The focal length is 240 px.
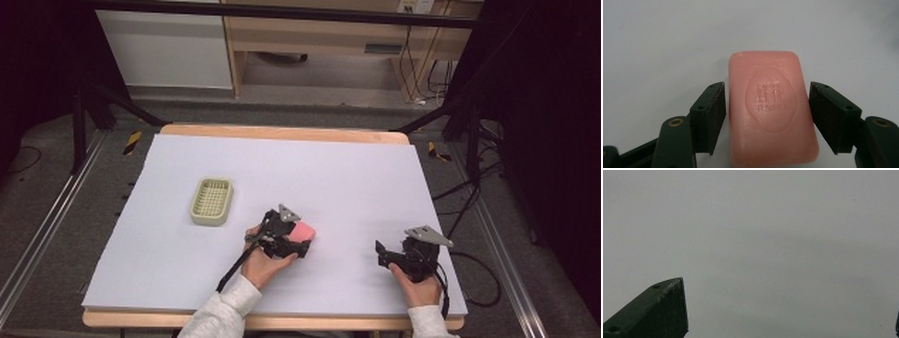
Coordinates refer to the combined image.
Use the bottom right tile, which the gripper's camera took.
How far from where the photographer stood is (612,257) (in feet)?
0.549

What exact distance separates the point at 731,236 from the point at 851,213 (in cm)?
9.1

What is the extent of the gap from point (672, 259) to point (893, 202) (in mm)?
170

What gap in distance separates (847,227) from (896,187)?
0.217 feet

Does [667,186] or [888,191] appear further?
[667,186]

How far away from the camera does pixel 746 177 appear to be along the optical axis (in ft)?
0.705

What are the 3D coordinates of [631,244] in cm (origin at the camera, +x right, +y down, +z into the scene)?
(-8.3, -0.6, 17.4)

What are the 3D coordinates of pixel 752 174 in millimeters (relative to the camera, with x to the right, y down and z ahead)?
(2, -71, 217)

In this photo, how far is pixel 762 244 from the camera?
0.164 m

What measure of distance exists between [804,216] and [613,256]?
0.136 m

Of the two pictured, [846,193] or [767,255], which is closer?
[767,255]

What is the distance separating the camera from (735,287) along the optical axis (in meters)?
0.143

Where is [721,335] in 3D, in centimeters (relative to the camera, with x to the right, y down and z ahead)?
(-1.5, 4.3, 12.5)

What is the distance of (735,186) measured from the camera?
20.7cm

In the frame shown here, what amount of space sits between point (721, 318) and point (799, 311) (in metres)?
0.043

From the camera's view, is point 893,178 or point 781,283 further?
point 893,178

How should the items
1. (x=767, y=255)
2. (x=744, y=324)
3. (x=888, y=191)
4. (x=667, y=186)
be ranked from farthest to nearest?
(x=667, y=186) → (x=888, y=191) → (x=767, y=255) → (x=744, y=324)

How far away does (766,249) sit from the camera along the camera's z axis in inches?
6.30

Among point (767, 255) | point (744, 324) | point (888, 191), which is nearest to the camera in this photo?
point (744, 324)

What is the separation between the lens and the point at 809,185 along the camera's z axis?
0.659 feet

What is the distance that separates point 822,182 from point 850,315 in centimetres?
12.2

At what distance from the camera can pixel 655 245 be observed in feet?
0.563

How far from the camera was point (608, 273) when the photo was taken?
0.159 metres
